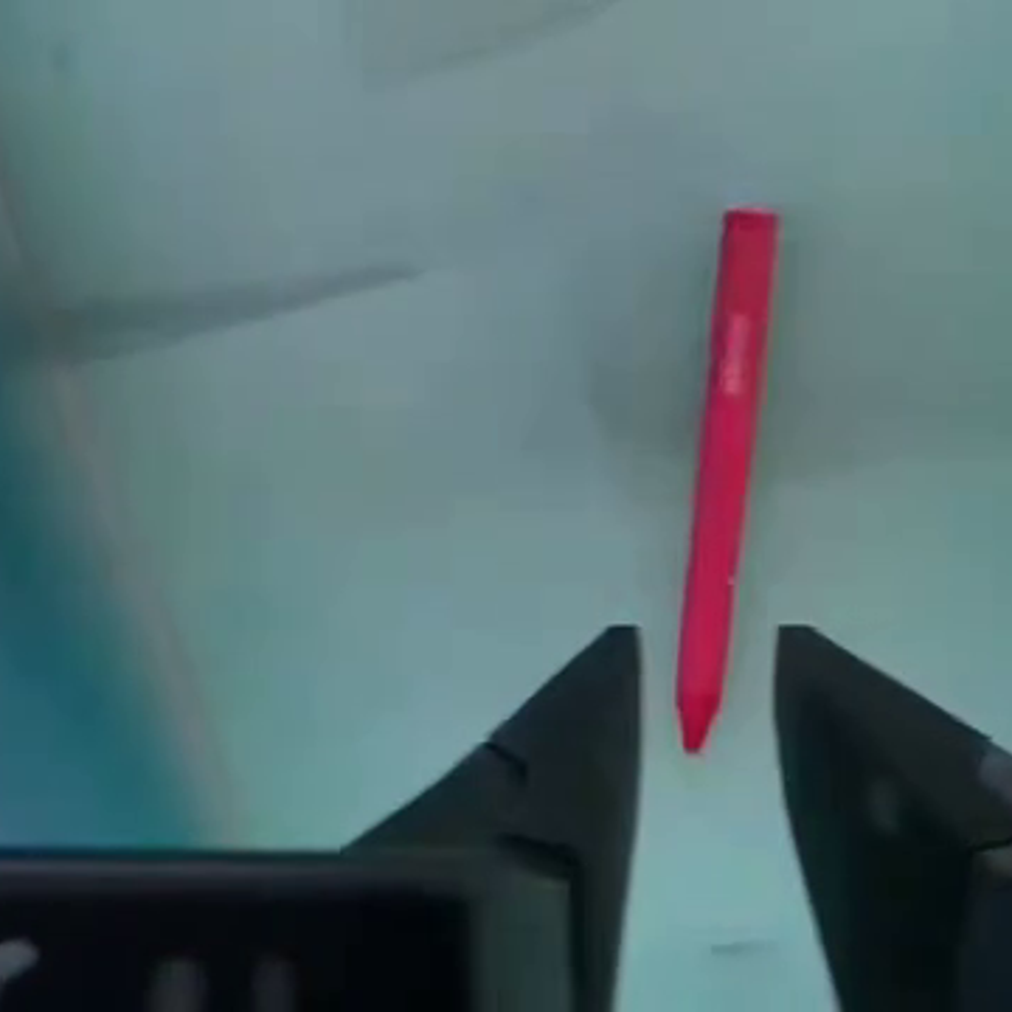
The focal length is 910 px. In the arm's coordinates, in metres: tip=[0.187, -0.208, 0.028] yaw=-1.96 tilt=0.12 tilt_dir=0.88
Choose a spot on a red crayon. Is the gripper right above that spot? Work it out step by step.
Red crayon: at (749, 234)
Spot straight below the gripper: (730, 569)
Error right in the image ≈ 0.001 m
Error up in the image ≈ 0.050 m
Image right, in the arm's axes = (cos(yaw), sin(yaw)) = (cos(-1.96), sin(-1.96)) = (-0.379, -0.925)
Image up, in the arm's axes = (-sin(yaw), cos(yaw)) = (0.925, -0.379)
Move = error right × image right + error up × image up = 0.001 × (-0.379, -0.925) + 0.050 × (0.925, -0.379) = (0.046, -0.020) m
Goal = tip + move = (0.187, -0.208) + (0.046, -0.020) = (0.233, -0.228) m
Length of the move = √(0.046² + (-0.020)²) = 0.050 m
Lined up (within 0.02 m)? 0.050 ≥ 0.02, so no
